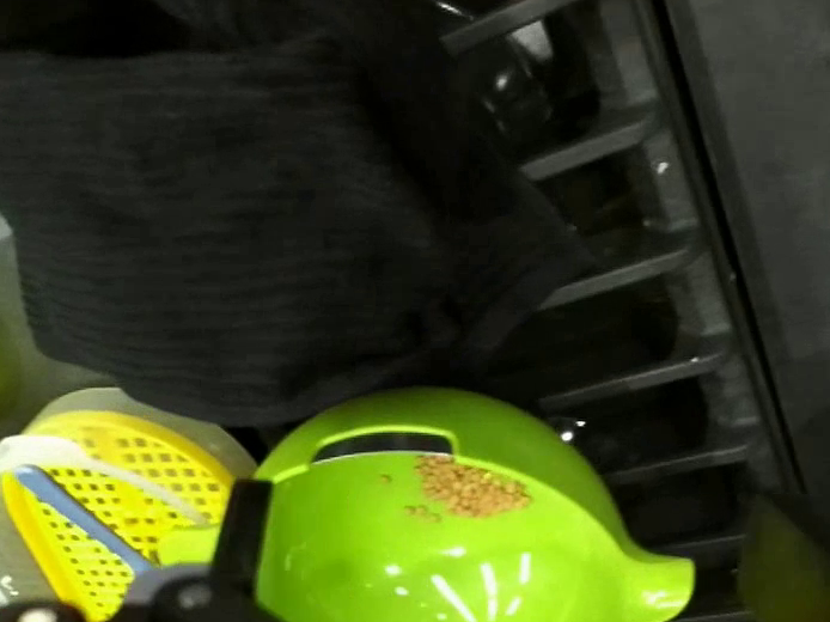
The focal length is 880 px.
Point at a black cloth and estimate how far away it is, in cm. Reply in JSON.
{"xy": [287, 239], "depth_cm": 26.2}
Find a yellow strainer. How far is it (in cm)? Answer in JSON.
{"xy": [122, 440], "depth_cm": 45.1}
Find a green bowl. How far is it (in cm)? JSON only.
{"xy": [500, 602], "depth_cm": 46.3}
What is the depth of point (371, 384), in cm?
27.4
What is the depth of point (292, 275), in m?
0.26
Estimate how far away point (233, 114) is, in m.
0.25
